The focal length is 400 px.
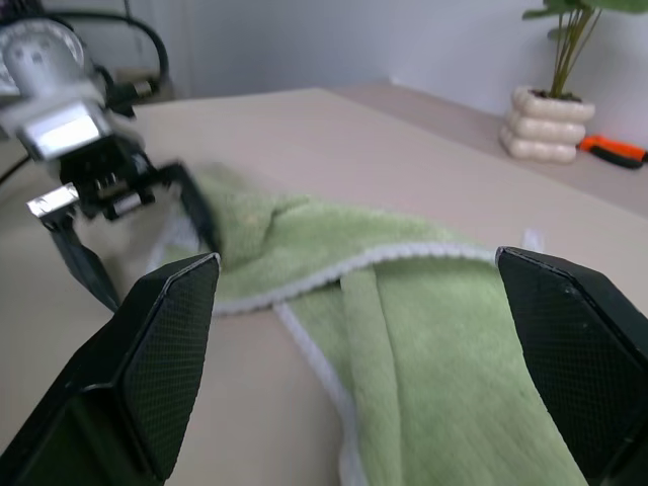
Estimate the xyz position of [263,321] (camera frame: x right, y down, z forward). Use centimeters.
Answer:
(-3.5, 4.9, 25.3)

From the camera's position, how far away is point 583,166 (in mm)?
521

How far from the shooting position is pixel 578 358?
0.069 meters

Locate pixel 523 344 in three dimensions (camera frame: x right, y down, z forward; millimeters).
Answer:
(45, 22, 88)

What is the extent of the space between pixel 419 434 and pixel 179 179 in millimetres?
214

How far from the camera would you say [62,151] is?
9.13 inches

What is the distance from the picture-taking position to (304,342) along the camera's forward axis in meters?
0.238

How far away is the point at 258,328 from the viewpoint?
0.812ft

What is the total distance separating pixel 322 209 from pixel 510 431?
184mm

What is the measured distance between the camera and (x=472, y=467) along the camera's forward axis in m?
0.176

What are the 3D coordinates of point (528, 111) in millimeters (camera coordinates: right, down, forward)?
(270, -170, 513)

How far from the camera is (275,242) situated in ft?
1.010

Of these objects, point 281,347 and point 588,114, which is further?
point 588,114

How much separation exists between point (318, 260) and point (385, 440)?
0.142 m

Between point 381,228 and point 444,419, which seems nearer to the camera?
point 444,419

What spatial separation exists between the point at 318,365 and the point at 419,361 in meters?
0.057

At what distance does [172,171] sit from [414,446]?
225 mm

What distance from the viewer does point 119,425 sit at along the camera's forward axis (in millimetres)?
58

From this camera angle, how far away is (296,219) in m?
0.301

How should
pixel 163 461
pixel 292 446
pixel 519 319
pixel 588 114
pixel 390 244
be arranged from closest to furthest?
pixel 163 461, pixel 519 319, pixel 292 446, pixel 390 244, pixel 588 114

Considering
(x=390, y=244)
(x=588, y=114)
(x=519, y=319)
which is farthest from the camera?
(x=588, y=114)

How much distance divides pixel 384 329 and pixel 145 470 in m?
0.179

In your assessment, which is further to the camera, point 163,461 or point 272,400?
point 272,400
